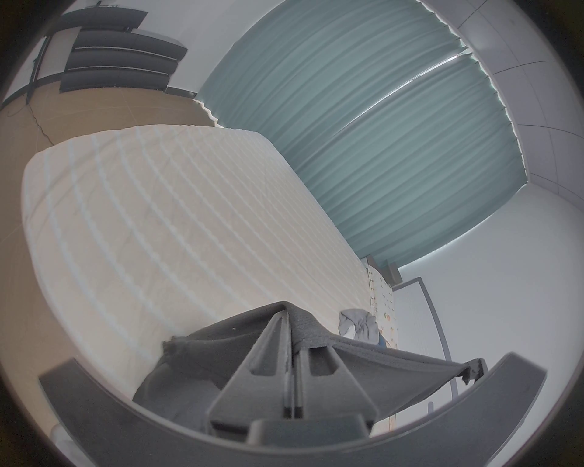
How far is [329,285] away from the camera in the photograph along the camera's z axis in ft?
2.524

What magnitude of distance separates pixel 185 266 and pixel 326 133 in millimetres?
1558

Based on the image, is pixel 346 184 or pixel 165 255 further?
pixel 346 184

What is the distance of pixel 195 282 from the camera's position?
321 mm

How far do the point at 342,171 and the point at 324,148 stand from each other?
28.3cm

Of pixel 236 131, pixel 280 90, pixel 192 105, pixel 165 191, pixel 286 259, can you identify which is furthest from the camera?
pixel 192 105

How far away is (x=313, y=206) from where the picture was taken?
3.904 feet

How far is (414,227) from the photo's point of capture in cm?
145.2

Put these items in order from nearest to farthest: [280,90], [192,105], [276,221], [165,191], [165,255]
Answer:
[165,255] → [165,191] → [276,221] → [280,90] → [192,105]

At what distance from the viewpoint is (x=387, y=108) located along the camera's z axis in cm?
104.6

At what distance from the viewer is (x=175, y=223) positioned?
0.346m

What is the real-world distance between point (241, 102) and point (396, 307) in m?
2.700

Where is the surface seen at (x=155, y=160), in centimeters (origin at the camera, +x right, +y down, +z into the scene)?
(-41.6, -22.2, 36.3)

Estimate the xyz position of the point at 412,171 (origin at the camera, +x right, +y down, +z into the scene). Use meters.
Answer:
(1.166, -0.587, 1.218)

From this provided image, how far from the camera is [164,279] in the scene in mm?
271

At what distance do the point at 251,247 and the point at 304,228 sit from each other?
42.9cm

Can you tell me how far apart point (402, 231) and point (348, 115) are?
51.58 inches

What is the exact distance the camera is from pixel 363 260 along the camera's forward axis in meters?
1.774

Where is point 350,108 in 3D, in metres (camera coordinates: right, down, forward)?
(0.541, -1.141, 1.162)

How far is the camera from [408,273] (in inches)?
59.93

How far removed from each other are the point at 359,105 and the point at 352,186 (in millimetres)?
791

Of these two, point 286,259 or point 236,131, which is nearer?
point 286,259

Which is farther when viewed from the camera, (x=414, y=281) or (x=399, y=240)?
(x=399, y=240)
